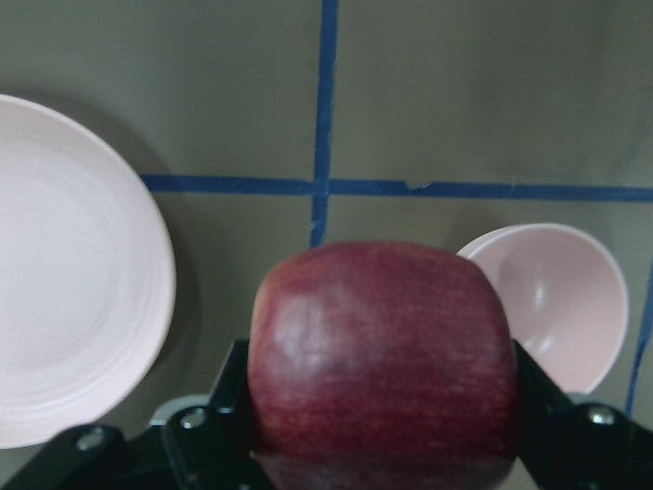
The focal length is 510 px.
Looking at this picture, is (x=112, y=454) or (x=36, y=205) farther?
(x=36, y=205)

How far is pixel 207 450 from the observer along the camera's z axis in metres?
0.094

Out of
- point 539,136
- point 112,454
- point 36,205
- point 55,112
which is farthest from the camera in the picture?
point 539,136

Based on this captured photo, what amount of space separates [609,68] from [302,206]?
0.708 feet

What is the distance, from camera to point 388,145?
1.031ft

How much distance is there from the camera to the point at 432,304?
127 mm

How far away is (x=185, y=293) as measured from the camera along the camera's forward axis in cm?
31.9

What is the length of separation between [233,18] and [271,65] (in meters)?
0.033

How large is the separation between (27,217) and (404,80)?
0.235 meters

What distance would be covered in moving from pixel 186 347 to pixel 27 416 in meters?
0.100

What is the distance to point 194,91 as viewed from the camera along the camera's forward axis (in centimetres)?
29.4

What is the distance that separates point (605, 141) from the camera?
33.0 cm

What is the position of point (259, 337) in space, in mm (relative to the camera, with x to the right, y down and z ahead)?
(-18, 25, 139)

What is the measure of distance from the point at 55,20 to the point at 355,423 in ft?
0.911

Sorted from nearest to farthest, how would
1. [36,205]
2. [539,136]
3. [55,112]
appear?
[55,112] → [36,205] → [539,136]

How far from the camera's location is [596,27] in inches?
12.30

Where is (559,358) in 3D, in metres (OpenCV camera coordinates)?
(0.154, 0.075, 0.333)

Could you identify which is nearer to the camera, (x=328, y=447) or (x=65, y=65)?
(x=328, y=447)

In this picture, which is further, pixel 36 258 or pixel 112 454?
pixel 36 258

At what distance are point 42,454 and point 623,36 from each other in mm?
369

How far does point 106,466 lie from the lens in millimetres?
98

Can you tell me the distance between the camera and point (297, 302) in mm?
139

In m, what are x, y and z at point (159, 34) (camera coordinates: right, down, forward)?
(-0.094, -0.119, 0.285)
